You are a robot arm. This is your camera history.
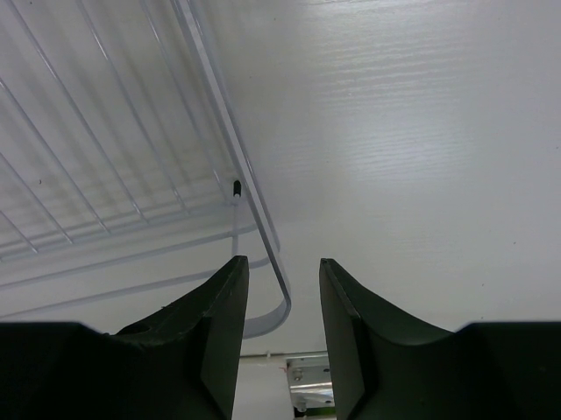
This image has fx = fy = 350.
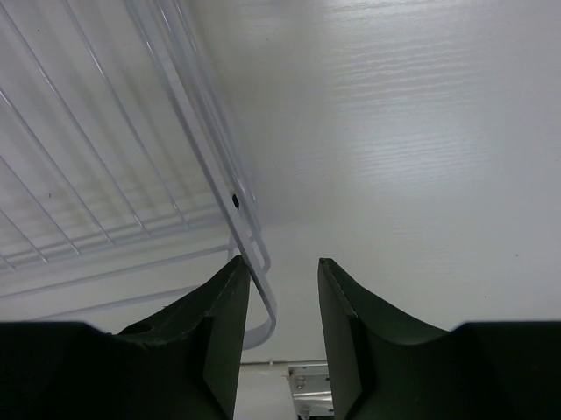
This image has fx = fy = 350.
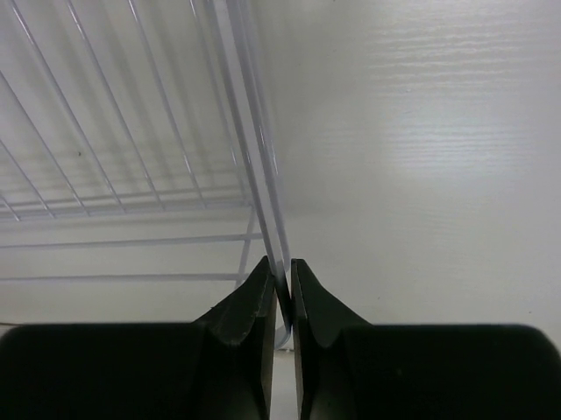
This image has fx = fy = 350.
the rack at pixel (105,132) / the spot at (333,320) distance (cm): 21.1
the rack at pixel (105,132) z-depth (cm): 22.6
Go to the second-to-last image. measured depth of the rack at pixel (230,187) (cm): 24.3
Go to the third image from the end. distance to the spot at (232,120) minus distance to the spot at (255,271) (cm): -7.3
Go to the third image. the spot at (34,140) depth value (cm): 23.7
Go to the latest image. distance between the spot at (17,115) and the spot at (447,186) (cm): 28.5
